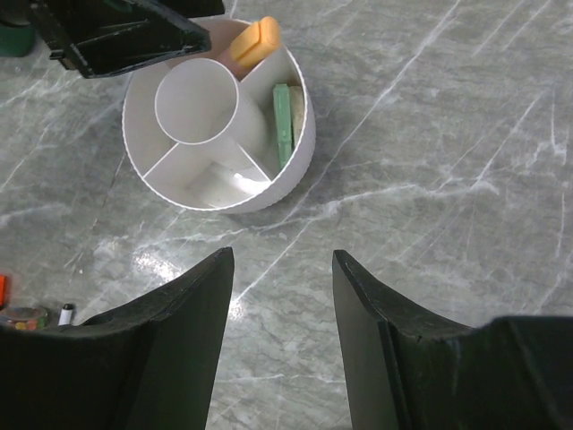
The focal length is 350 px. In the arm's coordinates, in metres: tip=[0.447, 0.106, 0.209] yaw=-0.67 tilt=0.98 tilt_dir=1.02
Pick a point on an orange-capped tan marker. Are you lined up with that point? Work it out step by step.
Orange-capped tan marker: pixel (257, 42)
Spot straight below the gripper: (326, 250)
Gap right in the image ~ -0.035 m
Gap up in the image ~ 0.146 m
Image right, in the arm's axes = (cos(yaw), sin(yaw)) = (cos(-0.67), sin(-0.67)) = (0.784, -0.621)
Image up, in the arm's axes = (-sin(yaw), cos(yaw)) = (0.621, 0.784)
Move = gap right * image right + gap up * image up = -0.035 * (0.784, -0.621) + 0.146 * (0.621, 0.784) = (0.063, 0.136) m
Target = tip + move = (0.447, 0.106) + (0.063, 0.136) = (0.510, 0.242) m
Length of the move = sqrt(0.063**2 + 0.136**2) = 0.150 m
Lined up (within 0.02 m)? 0.150 >= 0.02, so no
